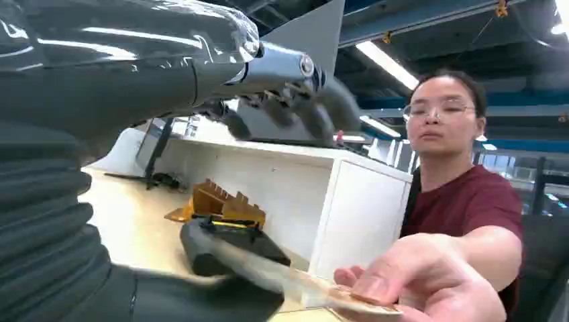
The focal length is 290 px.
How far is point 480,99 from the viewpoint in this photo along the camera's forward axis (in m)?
0.602

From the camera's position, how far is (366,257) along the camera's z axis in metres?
0.465

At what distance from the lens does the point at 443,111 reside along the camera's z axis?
1.967 ft
